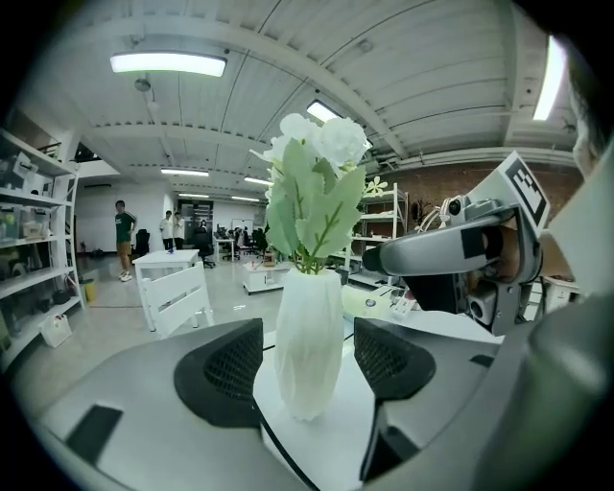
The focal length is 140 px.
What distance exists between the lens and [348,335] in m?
0.311

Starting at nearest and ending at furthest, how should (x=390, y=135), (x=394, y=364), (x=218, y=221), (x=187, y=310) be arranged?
(x=394, y=364) → (x=187, y=310) → (x=390, y=135) → (x=218, y=221)

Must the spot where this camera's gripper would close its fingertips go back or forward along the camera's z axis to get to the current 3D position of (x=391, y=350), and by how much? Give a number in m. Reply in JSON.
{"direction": "back", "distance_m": 0.043}

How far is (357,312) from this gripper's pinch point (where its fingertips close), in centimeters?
29.3

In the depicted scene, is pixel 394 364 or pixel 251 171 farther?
pixel 251 171

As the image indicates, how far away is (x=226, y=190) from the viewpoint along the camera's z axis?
14.639 feet

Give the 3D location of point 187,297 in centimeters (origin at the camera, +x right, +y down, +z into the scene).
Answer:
(-56.2, 23.3, 53.7)

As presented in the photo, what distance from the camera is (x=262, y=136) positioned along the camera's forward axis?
2272mm

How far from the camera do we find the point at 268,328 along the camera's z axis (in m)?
1.398

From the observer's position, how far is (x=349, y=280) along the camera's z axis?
308.8cm

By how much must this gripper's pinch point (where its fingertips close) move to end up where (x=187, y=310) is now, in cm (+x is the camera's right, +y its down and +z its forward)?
(-56.1, 23.2, 40.7)

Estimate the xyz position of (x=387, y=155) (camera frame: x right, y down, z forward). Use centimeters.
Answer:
(151.9, -179.0, 234.0)

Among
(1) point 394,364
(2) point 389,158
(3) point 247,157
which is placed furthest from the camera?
(3) point 247,157

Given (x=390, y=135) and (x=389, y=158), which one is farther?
(x=389, y=158)

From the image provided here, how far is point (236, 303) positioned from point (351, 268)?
2.489 meters

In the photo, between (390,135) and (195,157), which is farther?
(195,157)

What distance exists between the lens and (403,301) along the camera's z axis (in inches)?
16.51

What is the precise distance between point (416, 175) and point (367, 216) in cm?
130.3

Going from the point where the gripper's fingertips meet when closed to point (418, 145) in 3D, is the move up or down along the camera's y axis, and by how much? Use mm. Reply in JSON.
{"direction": "up", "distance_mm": 1980}

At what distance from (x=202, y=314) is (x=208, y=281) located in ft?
4.175

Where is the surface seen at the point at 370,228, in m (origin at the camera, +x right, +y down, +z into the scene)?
(1.432, -0.441, 3.187)

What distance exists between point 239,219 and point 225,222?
49.1cm

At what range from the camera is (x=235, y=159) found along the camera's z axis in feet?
10.120

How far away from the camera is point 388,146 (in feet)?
7.396

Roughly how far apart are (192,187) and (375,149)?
5.853 m

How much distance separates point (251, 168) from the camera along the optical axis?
361.6 cm

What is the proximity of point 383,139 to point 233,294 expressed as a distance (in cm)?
370.6
